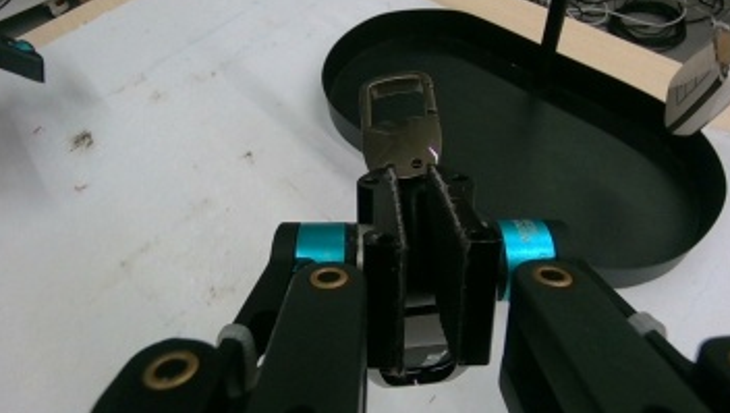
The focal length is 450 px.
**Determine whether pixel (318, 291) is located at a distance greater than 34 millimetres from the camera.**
Yes

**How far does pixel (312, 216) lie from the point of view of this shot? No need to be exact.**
I'd say 315 millimetres.

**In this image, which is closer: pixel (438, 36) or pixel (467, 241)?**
It's pixel (467, 241).

